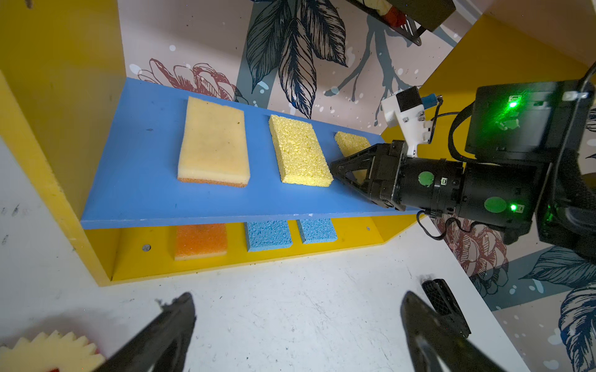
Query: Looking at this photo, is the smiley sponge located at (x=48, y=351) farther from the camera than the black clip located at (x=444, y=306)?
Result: No
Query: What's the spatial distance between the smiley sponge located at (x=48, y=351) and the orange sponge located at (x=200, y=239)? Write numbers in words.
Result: Fifteen centimetres
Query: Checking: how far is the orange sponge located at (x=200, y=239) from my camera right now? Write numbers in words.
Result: Thirty centimetres
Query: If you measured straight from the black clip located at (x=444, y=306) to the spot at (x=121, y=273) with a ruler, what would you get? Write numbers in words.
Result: Fifty-seven centimetres
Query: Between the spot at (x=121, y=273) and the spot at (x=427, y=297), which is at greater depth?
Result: The spot at (x=427, y=297)
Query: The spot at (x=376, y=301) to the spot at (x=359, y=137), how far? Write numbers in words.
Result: Thirty centimetres
